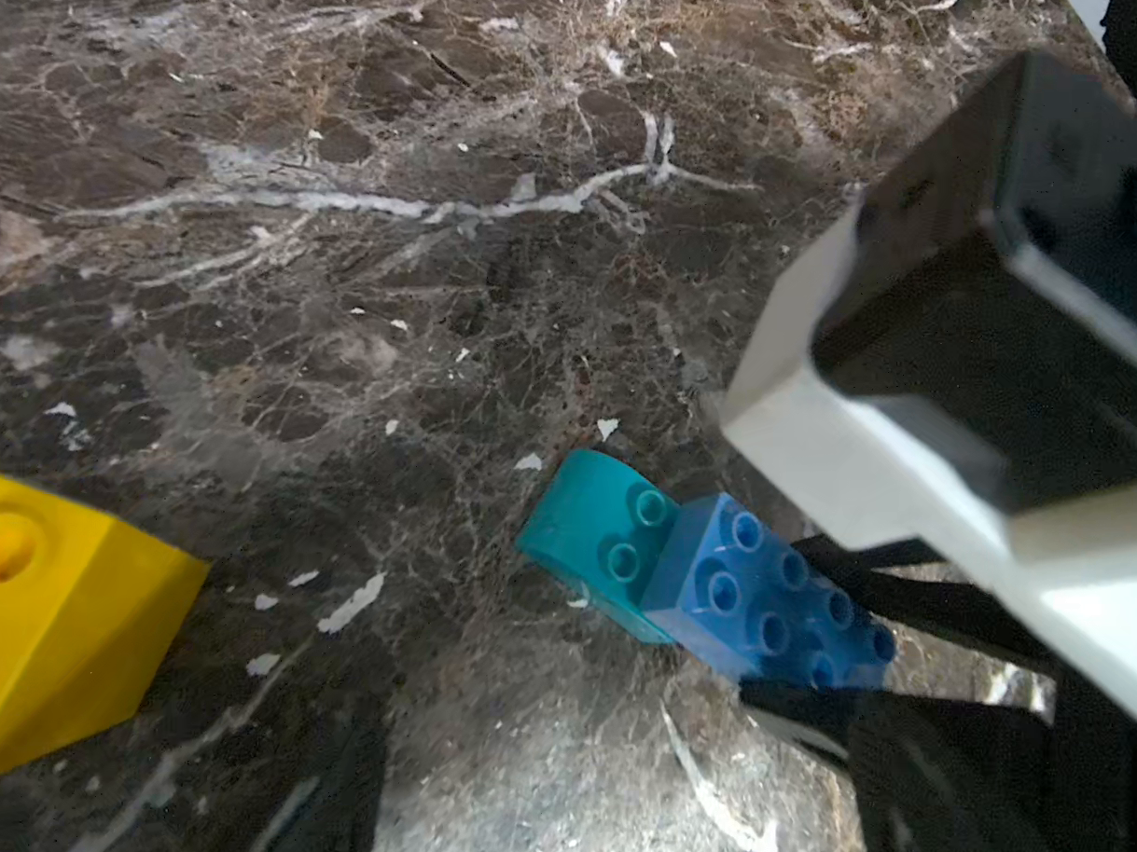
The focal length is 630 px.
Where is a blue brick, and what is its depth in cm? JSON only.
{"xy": [739, 599], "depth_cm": 14.8}
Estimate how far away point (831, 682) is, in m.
0.154
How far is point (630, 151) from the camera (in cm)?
24.5
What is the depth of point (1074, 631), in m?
0.068
